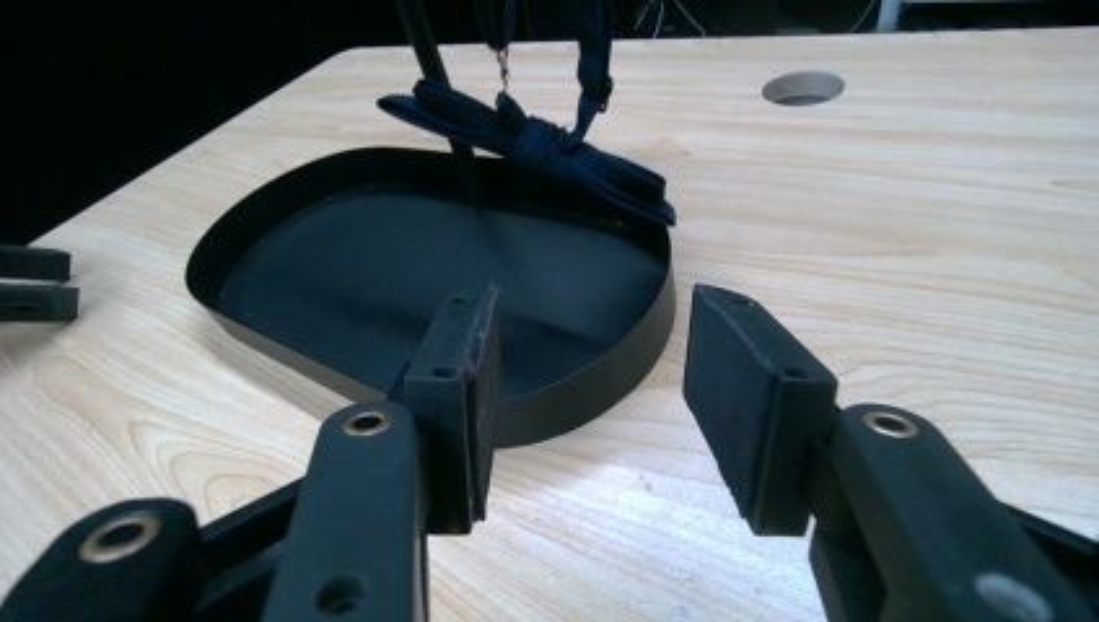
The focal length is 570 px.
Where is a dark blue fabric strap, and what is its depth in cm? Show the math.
Position in the image: (558, 164)
Edge pixels: (416, 88), (670, 224)
Size in pixels = sqrt((670 - 416)**2 + (224 - 88)**2) = 288 px
Actual size ~ 11.0 cm
Depth = focal length * actual size / size in pixels = 570 * 11.0 / 288 = 21.8 cm
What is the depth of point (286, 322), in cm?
31.0
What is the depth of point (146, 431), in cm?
27.7
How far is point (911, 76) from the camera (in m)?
0.346
